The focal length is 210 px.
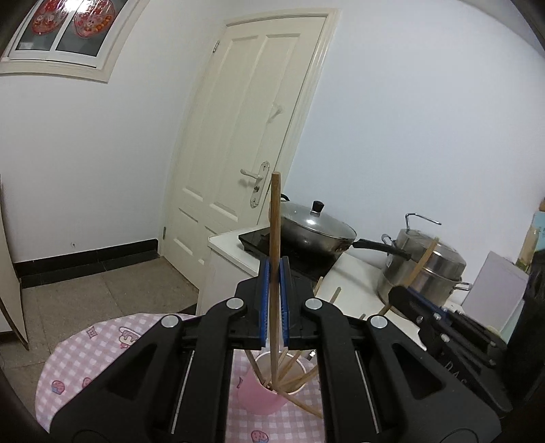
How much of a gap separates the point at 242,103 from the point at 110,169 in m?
0.98

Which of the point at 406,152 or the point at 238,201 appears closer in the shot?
the point at 406,152

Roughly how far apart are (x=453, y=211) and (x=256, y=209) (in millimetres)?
964

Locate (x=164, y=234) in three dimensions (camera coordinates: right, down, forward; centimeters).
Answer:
(-92.2, 20.7, 158.8)

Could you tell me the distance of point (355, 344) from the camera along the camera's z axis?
64mm

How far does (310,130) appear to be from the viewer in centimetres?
94.4

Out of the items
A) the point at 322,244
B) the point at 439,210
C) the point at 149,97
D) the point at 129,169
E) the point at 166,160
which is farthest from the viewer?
the point at 166,160

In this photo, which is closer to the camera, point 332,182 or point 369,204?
point 369,204

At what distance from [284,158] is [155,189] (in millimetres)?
1084

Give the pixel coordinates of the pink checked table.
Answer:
[85, 361]

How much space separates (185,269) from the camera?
1.49 metres

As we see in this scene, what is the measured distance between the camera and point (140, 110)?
1099 millimetres

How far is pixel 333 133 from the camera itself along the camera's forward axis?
892 millimetres

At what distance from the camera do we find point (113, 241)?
1.27 metres

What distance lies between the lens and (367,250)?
0.86 meters

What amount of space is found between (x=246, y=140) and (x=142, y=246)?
1.24 m

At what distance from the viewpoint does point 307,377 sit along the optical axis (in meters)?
0.22

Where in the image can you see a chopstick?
(274, 239)

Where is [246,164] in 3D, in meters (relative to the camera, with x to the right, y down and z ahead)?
(-0.154, -0.253, 1.131)

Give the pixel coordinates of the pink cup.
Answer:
(265, 395)
